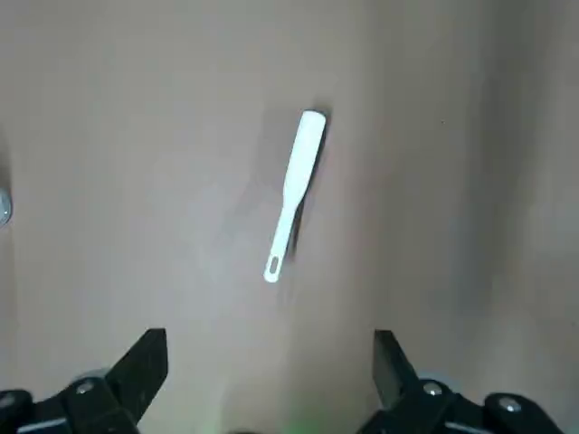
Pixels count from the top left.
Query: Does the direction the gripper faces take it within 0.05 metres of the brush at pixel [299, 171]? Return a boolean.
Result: False
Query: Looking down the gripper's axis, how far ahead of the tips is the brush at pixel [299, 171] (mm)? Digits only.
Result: 424
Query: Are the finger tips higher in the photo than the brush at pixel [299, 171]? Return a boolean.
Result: False
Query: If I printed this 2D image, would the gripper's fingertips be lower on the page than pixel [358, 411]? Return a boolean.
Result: False
